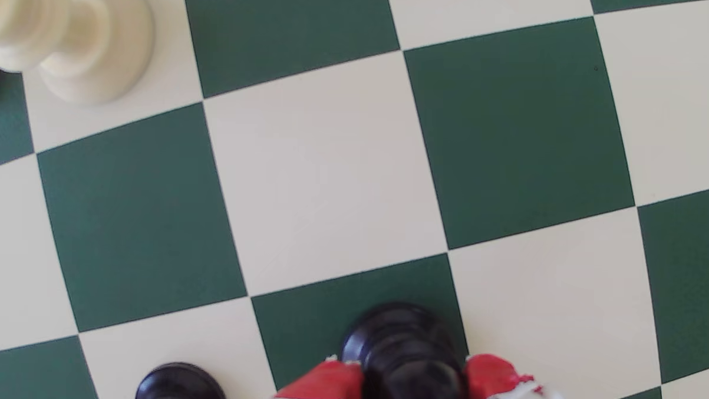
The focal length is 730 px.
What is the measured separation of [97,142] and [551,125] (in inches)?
3.33

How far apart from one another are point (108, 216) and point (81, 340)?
1.02 inches

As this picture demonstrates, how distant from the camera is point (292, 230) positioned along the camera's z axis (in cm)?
13.0

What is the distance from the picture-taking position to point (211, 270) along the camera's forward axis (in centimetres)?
13.1

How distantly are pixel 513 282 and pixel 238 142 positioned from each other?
0.056 meters

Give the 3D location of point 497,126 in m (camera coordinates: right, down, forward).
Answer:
(0.025, -0.013, 0.128)

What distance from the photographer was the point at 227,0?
128mm

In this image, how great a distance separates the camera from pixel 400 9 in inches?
5.01

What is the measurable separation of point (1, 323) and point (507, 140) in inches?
4.25

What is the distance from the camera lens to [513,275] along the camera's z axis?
13.0 cm

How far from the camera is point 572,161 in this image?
0.128m

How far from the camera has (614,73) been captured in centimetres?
12.7

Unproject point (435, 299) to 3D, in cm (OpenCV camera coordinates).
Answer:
(1.5, 1.8, 13.0)

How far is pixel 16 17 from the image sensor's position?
84mm

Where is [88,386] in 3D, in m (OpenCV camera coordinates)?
(-0.054, 0.037, 0.133)

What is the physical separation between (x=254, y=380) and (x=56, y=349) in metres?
0.042

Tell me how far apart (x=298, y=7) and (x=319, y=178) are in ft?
0.104

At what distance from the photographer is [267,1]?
12.8 cm
